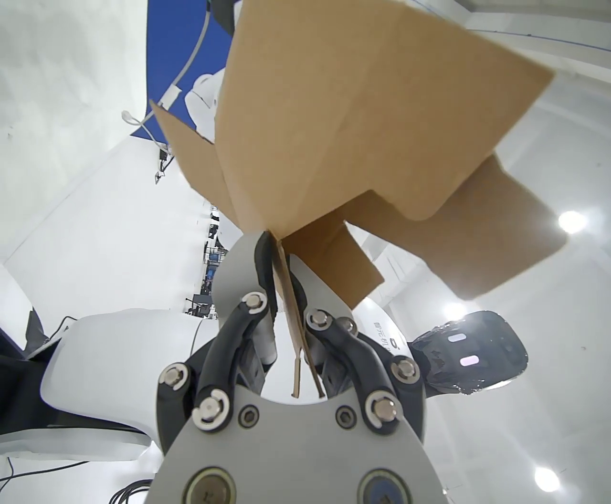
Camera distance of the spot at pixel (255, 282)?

3.8 in.

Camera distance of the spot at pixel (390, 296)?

221.9 in.

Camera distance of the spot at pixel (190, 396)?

2.7 in.

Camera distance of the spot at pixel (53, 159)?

10.0 in.

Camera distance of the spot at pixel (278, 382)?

14.1 in.

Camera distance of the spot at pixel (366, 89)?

3.0 in.

